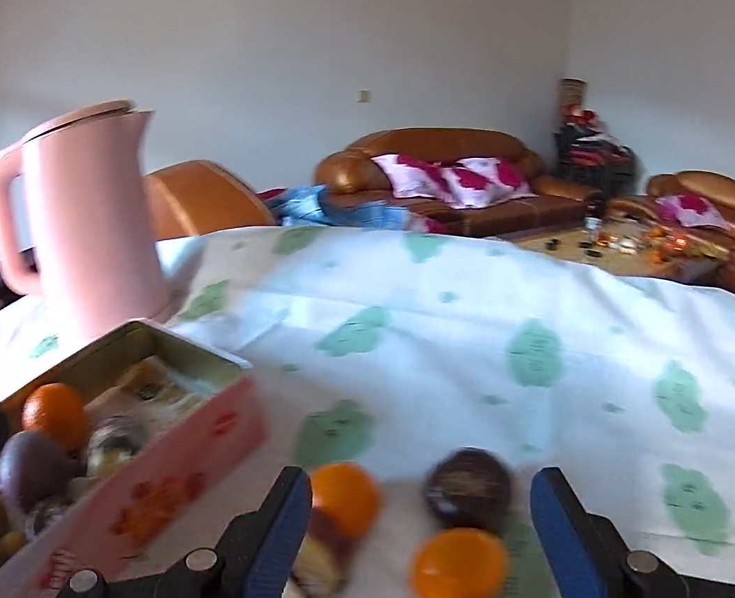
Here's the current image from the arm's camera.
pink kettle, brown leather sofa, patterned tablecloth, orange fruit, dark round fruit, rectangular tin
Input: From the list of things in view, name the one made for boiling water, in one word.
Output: Kettle
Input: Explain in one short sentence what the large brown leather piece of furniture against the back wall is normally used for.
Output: It is a sofa, used for sitting and relaxing.
Input: Need depth of point [358, 521] from the camera.
Output: 0.170 m
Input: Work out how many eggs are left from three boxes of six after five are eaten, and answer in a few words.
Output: Thirteen eggs
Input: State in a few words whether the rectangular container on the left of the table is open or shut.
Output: Open, with no lid on
Input: Find which of point [181, 182] and point [402, 172] lies farther from the camera.
Output: point [402, 172]
Input: What distance separates the dark round fruit @ [470, 497] from the camera?
Output: 0.173 m
